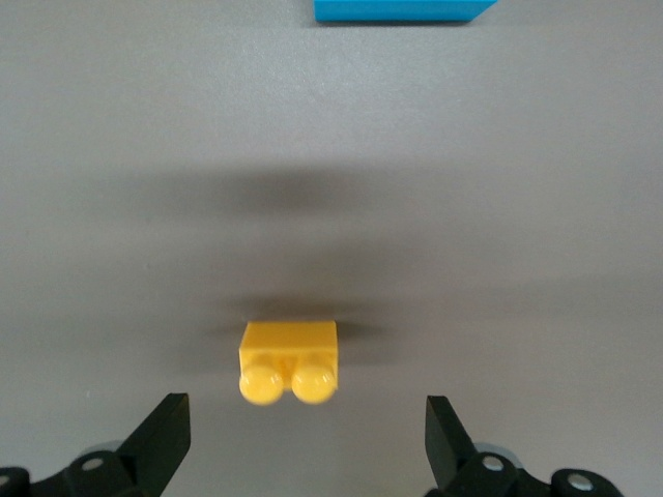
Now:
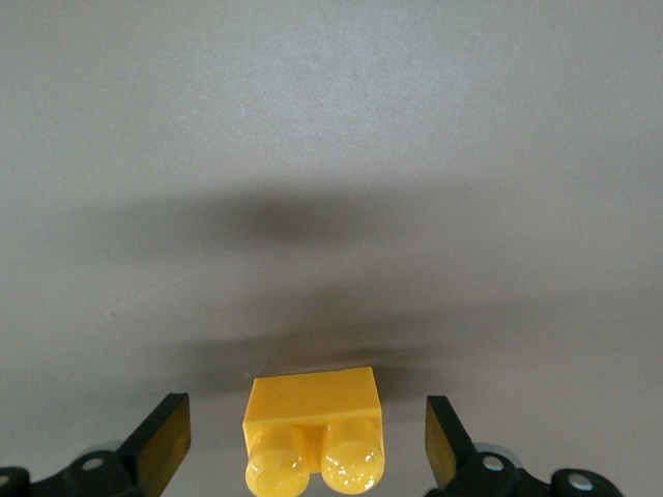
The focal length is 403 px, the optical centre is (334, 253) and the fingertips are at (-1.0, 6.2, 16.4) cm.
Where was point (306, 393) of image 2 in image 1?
[285, 334]
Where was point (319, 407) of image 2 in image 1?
[294, 343]
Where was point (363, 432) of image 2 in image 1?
[323, 362]
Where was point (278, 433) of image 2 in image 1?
[263, 358]
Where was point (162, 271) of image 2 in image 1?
[184, 235]
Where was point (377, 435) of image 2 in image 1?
[333, 365]
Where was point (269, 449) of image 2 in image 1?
[256, 368]
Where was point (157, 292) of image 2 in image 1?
[180, 251]
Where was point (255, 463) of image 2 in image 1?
[246, 376]
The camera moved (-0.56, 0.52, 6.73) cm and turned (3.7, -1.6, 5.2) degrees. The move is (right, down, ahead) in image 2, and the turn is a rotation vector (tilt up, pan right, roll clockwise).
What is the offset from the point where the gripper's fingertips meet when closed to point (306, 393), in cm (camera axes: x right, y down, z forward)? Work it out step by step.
Same point in image 1: (285, 334)
Lens distortion: small
Corrected for the turn = (285, 334) rotated by (-3.7, 1.6, -5.2) degrees = (305, 365)
Shift in y = 365 - 393 = -28 px
Pixels from centre = 365 - 253 = 112 px
Depth = (focal length · move down - pixels from centre · move ahead) / shift = (403 · 0.52 - 112 · 6.73) / (-28) = (209.56 - 753.76) / (-28) = -544.2 / (-28) = 19.4 cm
Right of the camera = (x - centre x) · depth / focal length = (306 - 334) · 19.4 / 403 = -1.3 cm
Down from the camera = (y - centre y) · depth / focal length = (393 - 253) · 19.4 / 403 = 6.7 cm
From the fingertips = (right, down, depth) - fingertips = (-1.3, 6.7, 19.4) - (-1.0, 6.2, 16.4) = (-0.3, 0.5, 3.0) cm
Between the fingers? no
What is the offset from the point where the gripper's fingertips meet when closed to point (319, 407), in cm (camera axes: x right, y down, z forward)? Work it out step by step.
Same point in image 1: (294, 343)
Lens distortion: small
Corrected for the turn = (294, 343) rotated by (-3.7, 1.6, -5.2) degrees = (314, 373)
Shift in y = 373 - 407 = -34 px
Pixels from centre = 373 - 253 = 120 px
Depth = (focal length · move down - pixels from centre · move ahead) / shift = (403 · 0.52 - 120 · 6.73) / (-34) = (209.56 - 807.6) / (-34) = -598.04 / (-34) = 17.6 cm
Right of the camera = (x - centre x) · depth / focal length = (319 - 334) · 17.6 / 403 = -0.7 cm
Down from the camera = (y - centre y) · depth / focal length = (407 - 253) · 17.6 / 403 = 6.7 cm
From the fingertips = (right, down, depth) - fingertips = (-0.7, 6.7, 17.6) - (-1.0, 6.2, 16.4) = (0.3, 0.5, 1.2) cm
Between the fingers? maybe
